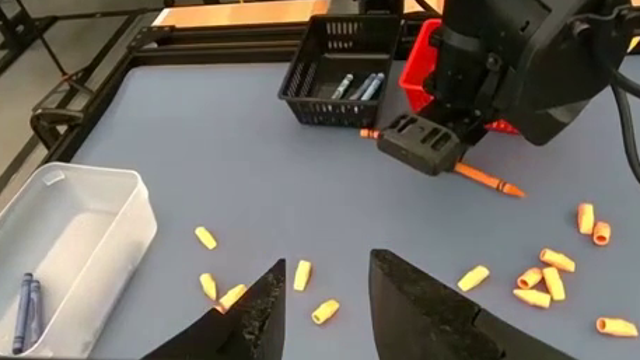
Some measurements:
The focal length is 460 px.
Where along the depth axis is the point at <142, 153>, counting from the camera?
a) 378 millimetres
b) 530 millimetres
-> b
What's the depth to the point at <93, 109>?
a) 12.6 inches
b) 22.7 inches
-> b
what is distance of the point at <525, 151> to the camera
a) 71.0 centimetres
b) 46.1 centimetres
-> b
